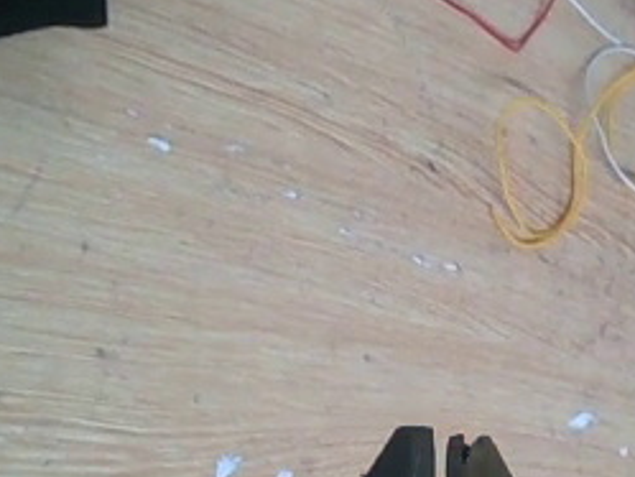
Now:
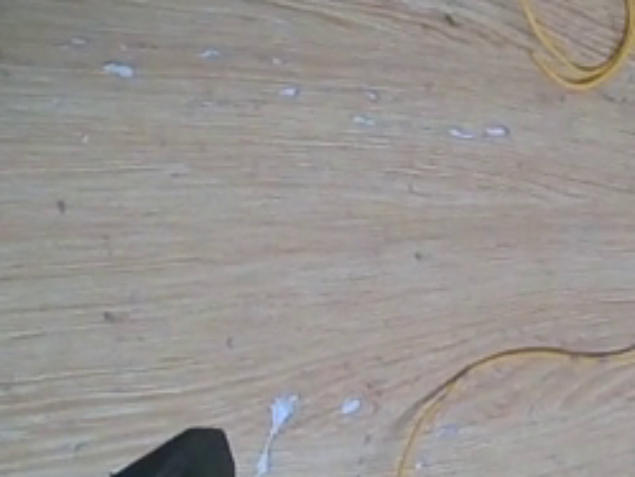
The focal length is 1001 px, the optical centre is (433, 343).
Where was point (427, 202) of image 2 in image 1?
[383, 313]
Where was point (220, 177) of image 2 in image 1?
[221, 253]
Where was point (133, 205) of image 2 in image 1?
[144, 260]
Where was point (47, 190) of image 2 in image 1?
[76, 230]
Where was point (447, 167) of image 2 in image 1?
[406, 287]
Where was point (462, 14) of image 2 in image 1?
[442, 163]
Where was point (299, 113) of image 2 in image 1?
[297, 215]
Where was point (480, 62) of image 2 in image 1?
[449, 206]
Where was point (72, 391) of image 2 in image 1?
[54, 411]
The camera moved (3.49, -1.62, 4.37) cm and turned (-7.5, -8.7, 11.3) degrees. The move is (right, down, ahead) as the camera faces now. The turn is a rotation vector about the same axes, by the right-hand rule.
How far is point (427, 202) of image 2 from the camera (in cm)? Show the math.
Same point in image 1: (383, 313)
Lens distortion: small
Corrected for the turn = (383, 313) rotated by (7.5, 8.7, -11.3) degrees = (517, 176)
Parallax in x = 517 − 427 = 90 px
Pixels from centre = 517 − 433 = 84 px
Depth = (focal length × move right − pixels from centre × move ahead) ÷ parallax = (1001 × 3.49 − 84 × 4.37) ÷ 90 = (3493.49 − 367.08) ÷ 90 = 3126.41 ÷ 90 = 34.7 cm
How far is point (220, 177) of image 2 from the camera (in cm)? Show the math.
Same point in image 1: (221, 253)
Lens distortion: small
Corrected for the turn = (221, 253) rotated by (7.5, 8.7, -11.3) degrees = (347, 151)
Parallax in x = 347 − 220 = 127 px
Pixels from centre = 347 − 433 = -86 px
Depth = (focal length × move right − pixels from centre × move ahead) ÷ parallax = (1001 × 3.49 − (-86) × 4.37) ÷ 127 = (3493.49 − (-375.82)) ÷ 127 = 3869.31 ÷ 127 = 30.5 cm
